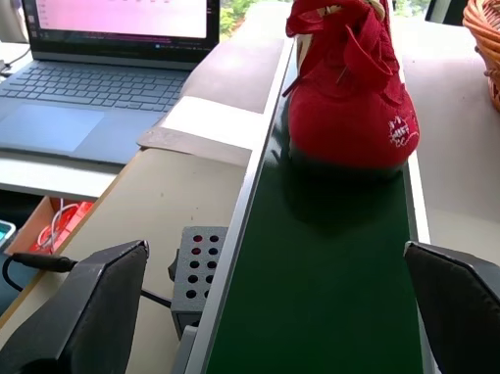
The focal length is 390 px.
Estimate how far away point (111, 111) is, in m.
0.529
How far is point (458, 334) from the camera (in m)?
0.078
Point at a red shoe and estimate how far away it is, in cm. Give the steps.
Pixel: (353, 119)
Endpoints: (290, 86), (404, 86)
Apparent span = 404 - 290 = 114 px
Actual span ≈ 6.2 cm
Distance = focal length · actual span / apparent span = 390 · 6.2 / 114 = 21.2 cm
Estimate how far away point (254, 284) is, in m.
0.159
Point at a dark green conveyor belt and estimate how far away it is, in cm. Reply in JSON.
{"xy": [316, 359], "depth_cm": 13.0}
